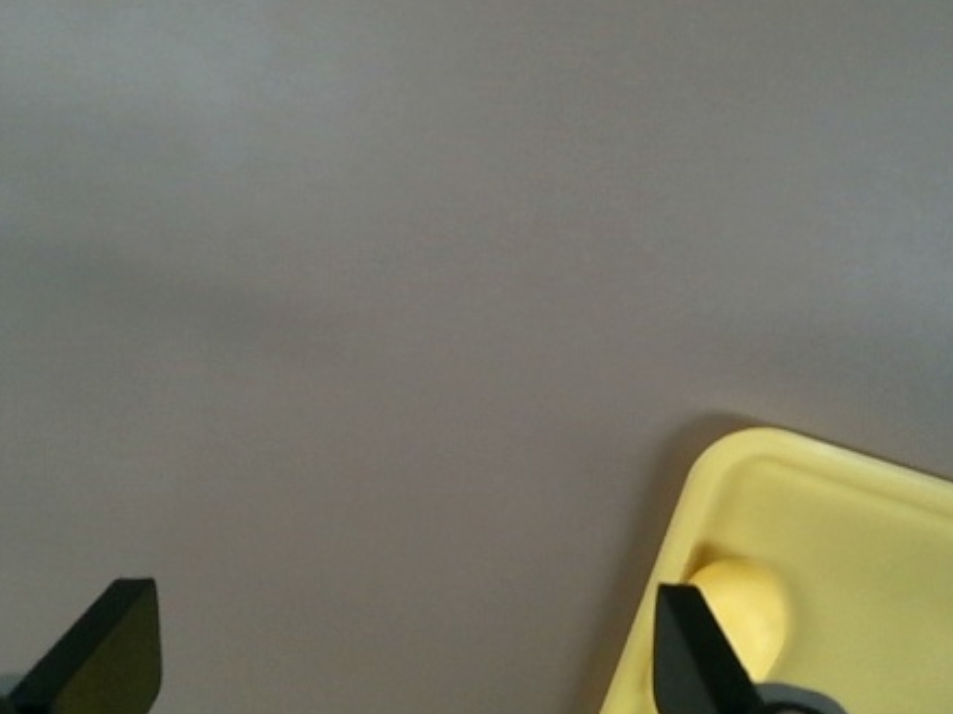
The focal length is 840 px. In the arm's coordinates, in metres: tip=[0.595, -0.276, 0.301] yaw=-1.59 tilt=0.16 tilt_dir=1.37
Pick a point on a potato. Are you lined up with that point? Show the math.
Potato: at (741, 606)
Spot straight below the gripper: (528, 401)
Offset right in the image ≈ 0.112 m
Offset up in the image ≈ -0.108 m
Image right, in the arm's axes = (cos(yaw), sin(yaw)) = (cos(-1.59), sin(-1.59)) = (-0.019, -1.000)
Image up, in the arm's axes = (-sin(yaw), cos(yaw)) = (1.000, -0.019)
Move = offset right × image right + offset up × image up = 0.112 × (-0.019, -1.000) + (-0.108) × (1.000, -0.019) = (-0.110, -0.110) m
Target = tip + move = (0.595, -0.276) + (-0.110, -0.110) = (0.485, -0.386) m
Length of the move = √((-0.110)² + (-0.110)²) = 0.156 m
Lined up (within 0.02 m)? 0.156 ≥ 0.02, so no
